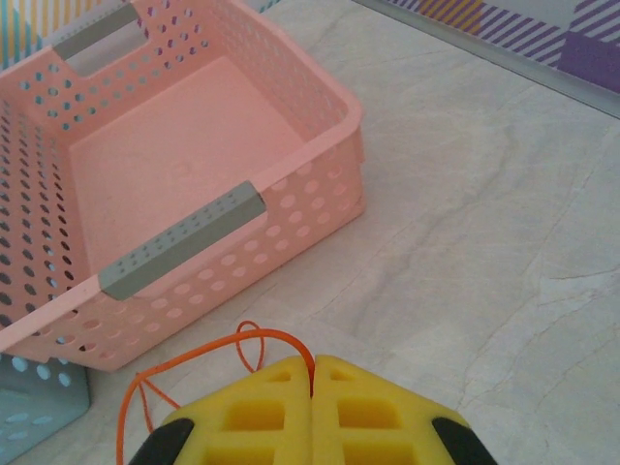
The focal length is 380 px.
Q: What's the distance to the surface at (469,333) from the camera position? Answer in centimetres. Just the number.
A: 19.0
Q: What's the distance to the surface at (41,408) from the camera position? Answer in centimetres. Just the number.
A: 19.8
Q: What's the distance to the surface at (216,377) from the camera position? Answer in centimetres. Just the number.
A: 21.6
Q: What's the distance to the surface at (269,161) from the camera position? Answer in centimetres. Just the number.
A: 29.4
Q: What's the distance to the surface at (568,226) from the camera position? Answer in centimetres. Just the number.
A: 20.5
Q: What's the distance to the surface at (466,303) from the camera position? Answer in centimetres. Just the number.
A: 19.9
